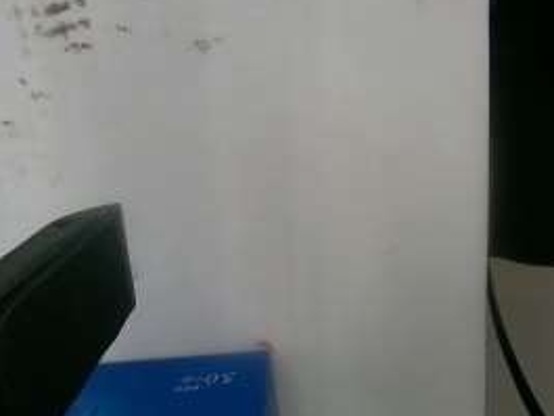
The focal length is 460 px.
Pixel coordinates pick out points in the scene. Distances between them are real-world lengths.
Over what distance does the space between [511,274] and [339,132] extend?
0.852m

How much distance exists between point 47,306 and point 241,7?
0.221m

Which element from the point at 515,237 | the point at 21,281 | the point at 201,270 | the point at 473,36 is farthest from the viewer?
the point at 515,237

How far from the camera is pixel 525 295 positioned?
3.149 feet

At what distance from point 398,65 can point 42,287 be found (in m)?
0.232

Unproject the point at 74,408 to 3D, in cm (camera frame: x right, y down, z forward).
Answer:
(-11.1, 11.0, 25.6)

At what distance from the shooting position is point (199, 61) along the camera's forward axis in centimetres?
25.8

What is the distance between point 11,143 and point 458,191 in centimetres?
26.5

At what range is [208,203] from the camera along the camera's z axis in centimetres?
27.5

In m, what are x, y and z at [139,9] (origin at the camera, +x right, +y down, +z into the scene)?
(-0.075, -0.109, 0.253)

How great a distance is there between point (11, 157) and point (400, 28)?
9.28 inches

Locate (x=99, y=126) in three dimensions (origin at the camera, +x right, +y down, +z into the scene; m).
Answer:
(-0.102, -0.047, 0.268)

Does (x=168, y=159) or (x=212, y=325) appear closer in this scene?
(x=168, y=159)

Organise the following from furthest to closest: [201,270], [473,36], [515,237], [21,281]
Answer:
[515,237] → [201,270] → [473,36] → [21,281]

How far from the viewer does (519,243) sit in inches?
15.58

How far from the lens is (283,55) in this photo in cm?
25.5

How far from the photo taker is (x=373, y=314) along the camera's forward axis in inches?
11.31

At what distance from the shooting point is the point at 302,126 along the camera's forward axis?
264mm

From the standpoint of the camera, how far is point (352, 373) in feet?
0.974

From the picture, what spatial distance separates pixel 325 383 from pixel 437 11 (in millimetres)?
240

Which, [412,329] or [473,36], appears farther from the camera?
[412,329]

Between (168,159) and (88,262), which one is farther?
(168,159)

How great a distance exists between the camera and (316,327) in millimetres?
291
